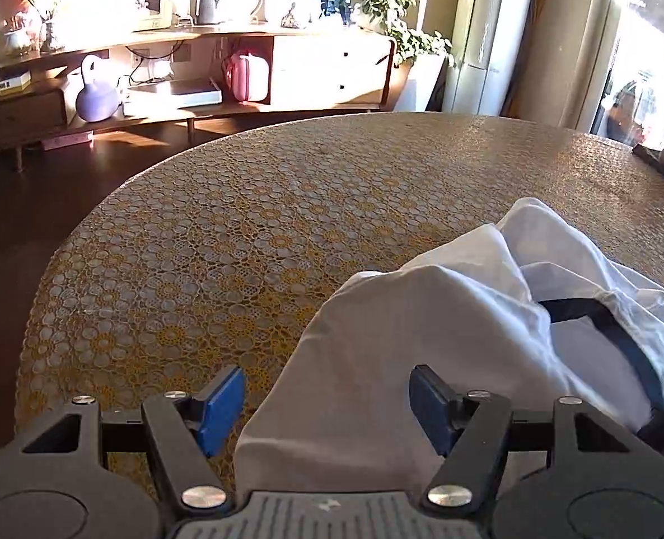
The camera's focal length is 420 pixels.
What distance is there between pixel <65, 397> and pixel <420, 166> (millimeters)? 504
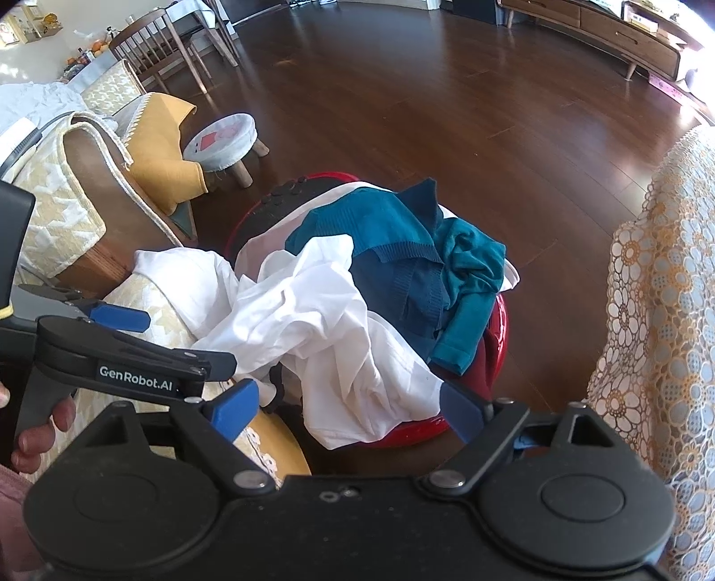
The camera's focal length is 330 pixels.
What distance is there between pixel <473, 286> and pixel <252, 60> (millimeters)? 2681
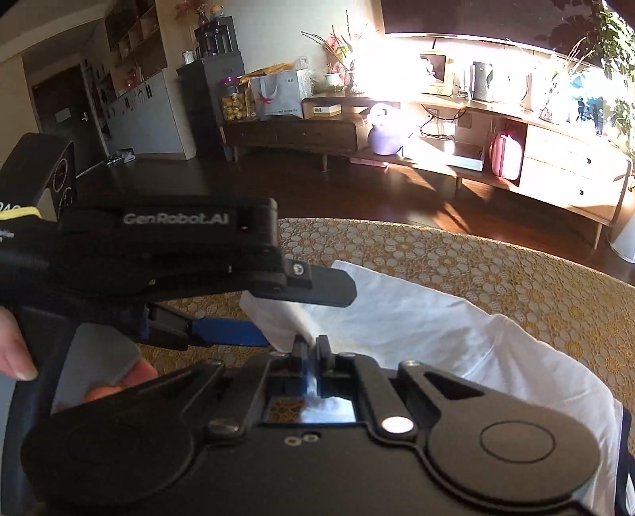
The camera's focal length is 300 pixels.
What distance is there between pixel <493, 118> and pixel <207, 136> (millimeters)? 2175
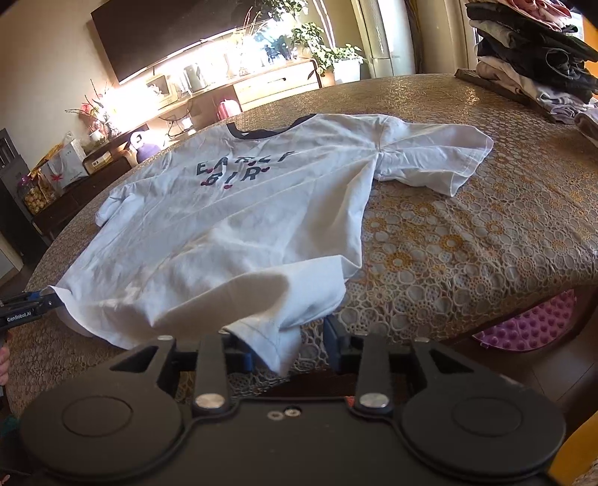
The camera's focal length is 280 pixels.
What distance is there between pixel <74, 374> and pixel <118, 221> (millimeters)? 251
